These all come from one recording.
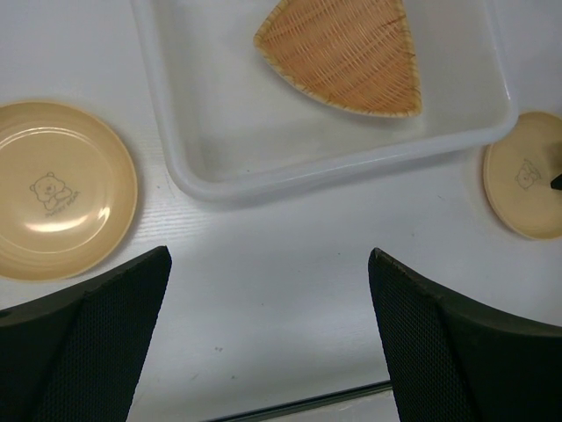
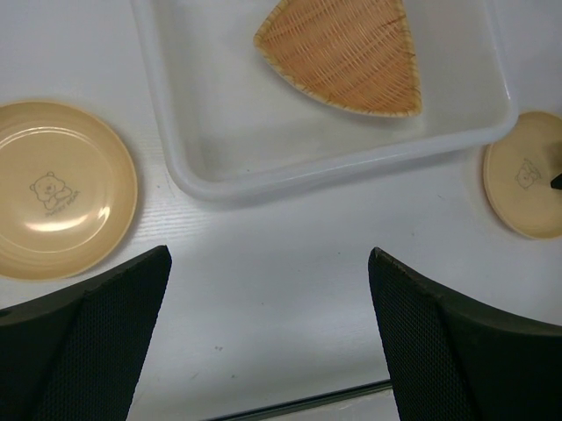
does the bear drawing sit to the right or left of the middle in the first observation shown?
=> left
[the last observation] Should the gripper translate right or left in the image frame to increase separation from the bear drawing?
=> right
